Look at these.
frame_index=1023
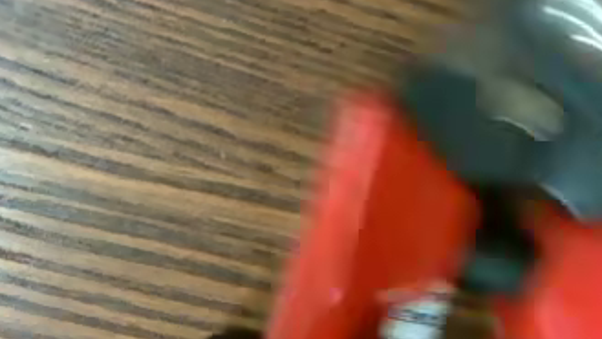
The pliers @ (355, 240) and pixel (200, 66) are 3 centimeters apart.
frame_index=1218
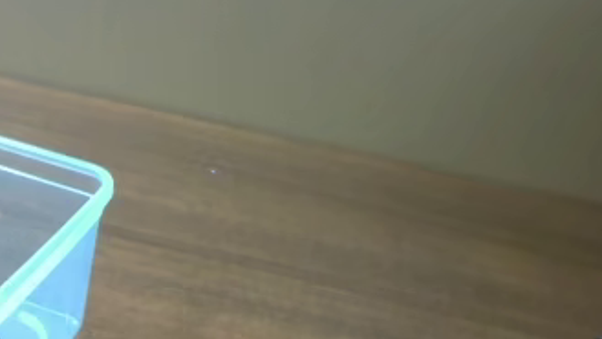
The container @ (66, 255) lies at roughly 26 centimeters from the camera.
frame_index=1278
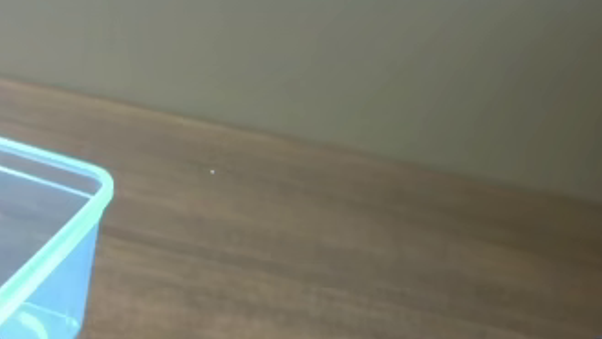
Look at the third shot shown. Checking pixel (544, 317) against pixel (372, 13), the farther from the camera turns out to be pixel (372, 13).
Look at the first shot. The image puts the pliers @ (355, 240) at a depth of 8 centimeters.
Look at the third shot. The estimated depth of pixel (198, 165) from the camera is 54 centimeters.
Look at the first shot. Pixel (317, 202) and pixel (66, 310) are 4 centimeters apart.
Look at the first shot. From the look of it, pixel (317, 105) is 9 centimeters from the camera.
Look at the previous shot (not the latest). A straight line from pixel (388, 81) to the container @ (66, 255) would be 43 centimeters long.
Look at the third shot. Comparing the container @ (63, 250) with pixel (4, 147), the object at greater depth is pixel (4, 147).
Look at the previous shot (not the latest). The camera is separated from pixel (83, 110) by 59 centimeters.
